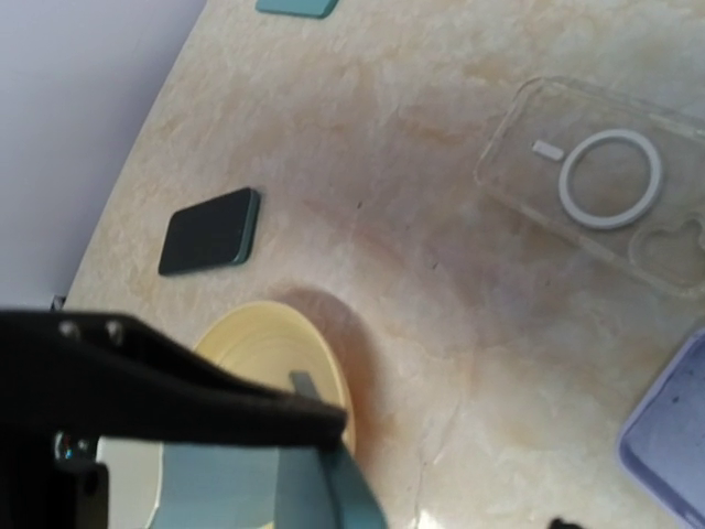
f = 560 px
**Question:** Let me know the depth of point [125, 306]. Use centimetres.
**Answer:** about 60.6 centimetres

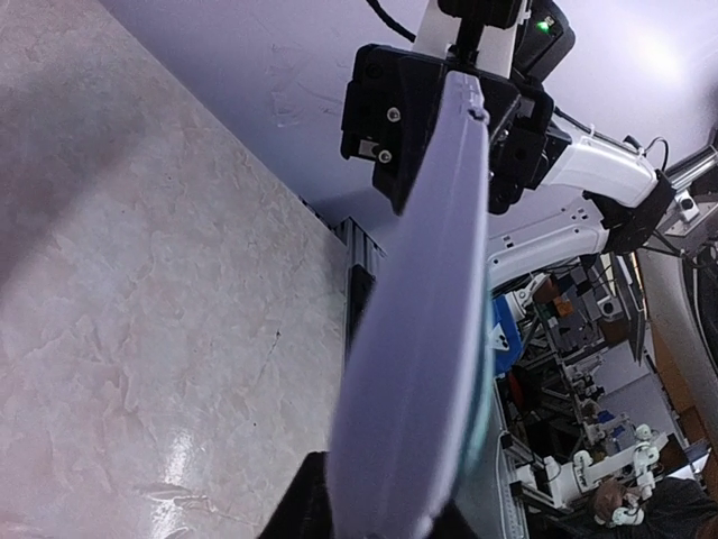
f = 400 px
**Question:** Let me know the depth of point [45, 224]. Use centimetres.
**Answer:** about 21.4 centimetres

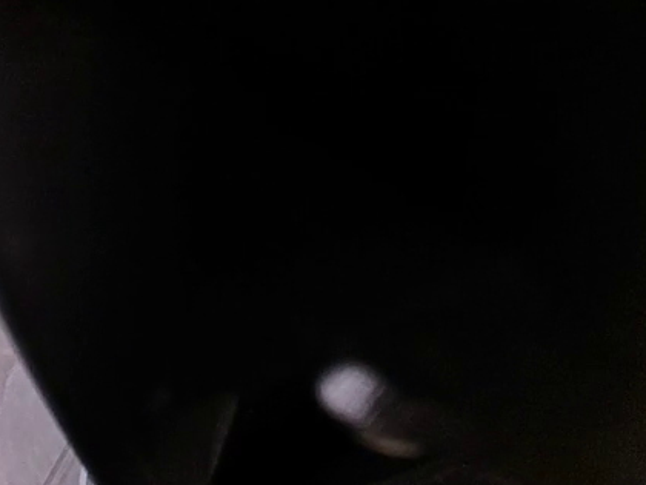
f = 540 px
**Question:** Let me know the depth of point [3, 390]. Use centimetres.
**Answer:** about 27.7 centimetres

